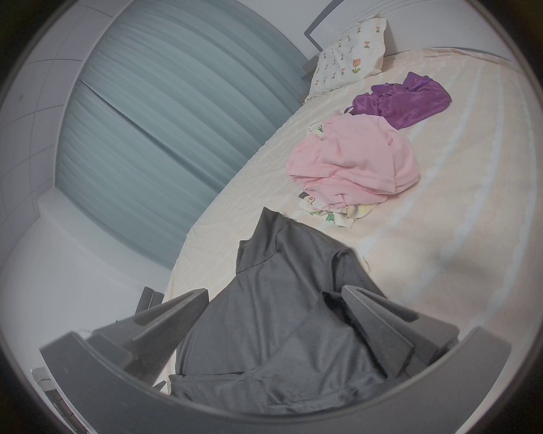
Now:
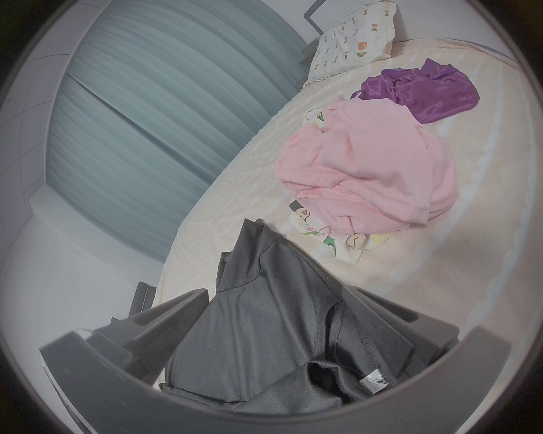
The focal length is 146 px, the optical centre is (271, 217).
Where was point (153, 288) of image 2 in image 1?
[160, 293]
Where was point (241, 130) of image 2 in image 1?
[248, 142]
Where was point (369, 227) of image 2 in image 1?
[356, 199]
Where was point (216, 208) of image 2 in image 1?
[228, 211]
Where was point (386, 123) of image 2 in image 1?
[361, 131]
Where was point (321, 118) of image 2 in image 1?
[320, 130]
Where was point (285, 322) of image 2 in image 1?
[300, 278]
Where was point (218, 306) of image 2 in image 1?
[237, 285]
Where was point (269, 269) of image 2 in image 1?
[285, 242]
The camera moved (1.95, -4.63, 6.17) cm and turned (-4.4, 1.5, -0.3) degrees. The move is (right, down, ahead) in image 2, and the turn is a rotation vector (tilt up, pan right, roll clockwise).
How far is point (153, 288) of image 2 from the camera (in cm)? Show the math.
Same point in image 1: (160, 293)
Lens distortion: too large to triangulate
Depth ≈ 165.4 cm
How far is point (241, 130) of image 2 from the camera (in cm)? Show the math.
Same point in image 1: (248, 142)
Lens distortion: too large to triangulate
Depth ≈ 119.3 cm
